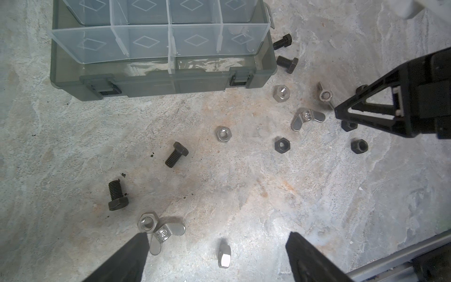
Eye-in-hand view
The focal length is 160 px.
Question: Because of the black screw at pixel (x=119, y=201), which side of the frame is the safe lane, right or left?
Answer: right

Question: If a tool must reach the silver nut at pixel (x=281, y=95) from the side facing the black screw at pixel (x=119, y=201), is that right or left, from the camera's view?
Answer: left

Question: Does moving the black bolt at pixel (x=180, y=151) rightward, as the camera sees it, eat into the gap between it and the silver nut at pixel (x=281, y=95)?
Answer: yes

